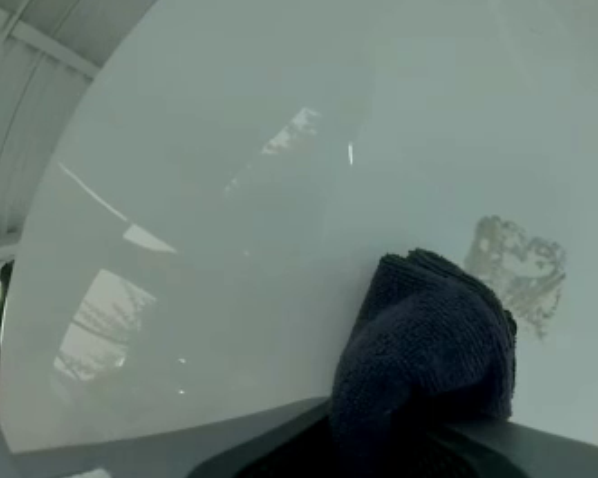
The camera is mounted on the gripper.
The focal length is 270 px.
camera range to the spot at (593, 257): 9.1 centimetres.
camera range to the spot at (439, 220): 11.4 centimetres.
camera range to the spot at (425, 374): 6.8 centimetres.
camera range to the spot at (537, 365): 9.6 centimetres.
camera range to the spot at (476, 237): 11.0 centimetres.
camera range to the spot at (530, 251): 10.2 centimetres.
